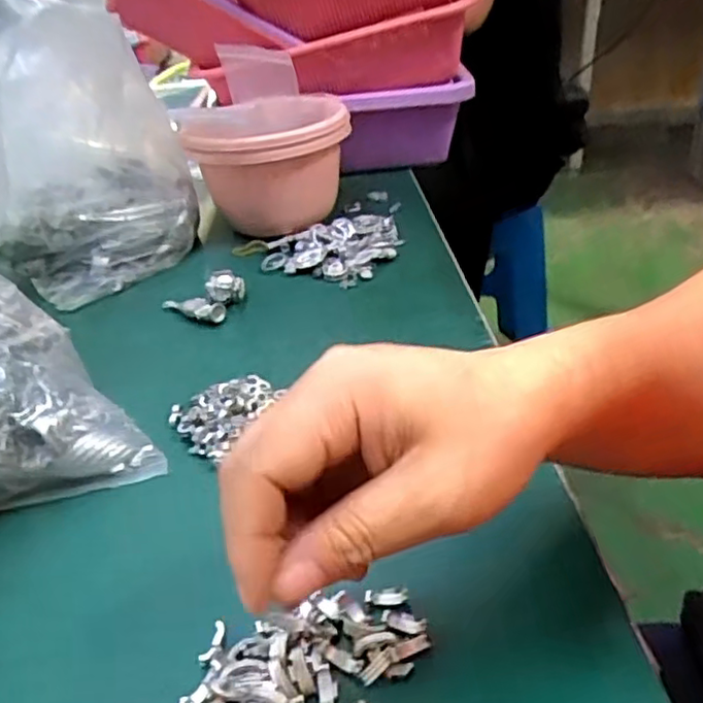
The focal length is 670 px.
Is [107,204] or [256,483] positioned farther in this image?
[107,204]

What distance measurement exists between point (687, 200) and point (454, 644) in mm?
2199

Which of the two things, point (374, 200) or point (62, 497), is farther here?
point (374, 200)

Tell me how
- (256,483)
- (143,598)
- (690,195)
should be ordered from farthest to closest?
(690,195) > (143,598) > (256,483)

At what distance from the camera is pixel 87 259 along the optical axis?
557 millimetres

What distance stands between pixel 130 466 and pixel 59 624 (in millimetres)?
91

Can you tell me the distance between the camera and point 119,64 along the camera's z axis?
52.6 centimetres

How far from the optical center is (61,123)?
55.6cm

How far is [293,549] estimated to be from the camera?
20.4 centimetres

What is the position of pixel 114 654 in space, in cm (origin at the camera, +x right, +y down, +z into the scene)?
(-9.8, 12.6, 28.0)

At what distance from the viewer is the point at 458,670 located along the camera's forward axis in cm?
25.1

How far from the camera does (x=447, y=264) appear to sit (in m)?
0.534

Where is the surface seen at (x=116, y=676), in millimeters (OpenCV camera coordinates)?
(-93, 129, 268)

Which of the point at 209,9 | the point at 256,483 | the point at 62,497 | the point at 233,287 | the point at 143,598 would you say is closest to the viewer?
the point at 256,483

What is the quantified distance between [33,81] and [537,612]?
1.607 ft

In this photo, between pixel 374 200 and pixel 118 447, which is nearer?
pixel 118 447

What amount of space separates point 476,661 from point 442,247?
364mm

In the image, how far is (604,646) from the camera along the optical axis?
255 millimetres

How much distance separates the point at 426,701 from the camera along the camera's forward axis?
24.0 cm

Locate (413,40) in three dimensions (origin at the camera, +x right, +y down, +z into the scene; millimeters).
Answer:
(60, -300, 652)

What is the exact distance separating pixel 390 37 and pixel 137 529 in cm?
51.5

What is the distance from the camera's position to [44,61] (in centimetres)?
48.5

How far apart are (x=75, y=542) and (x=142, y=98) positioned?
0.392 metres
